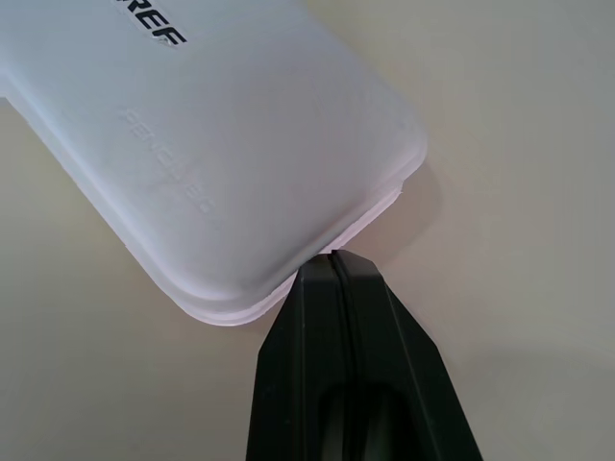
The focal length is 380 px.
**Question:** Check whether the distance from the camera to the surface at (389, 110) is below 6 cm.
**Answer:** No

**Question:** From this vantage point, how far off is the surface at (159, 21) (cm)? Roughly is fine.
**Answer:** Its depth is about 11 cm.

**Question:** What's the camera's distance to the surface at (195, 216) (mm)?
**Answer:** 87 mm or so.

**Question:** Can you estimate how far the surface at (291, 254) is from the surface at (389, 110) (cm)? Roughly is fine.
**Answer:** approx 5 cm

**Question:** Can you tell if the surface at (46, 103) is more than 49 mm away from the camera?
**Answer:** Yes

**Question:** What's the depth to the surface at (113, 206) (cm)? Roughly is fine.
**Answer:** 9 cm or so.

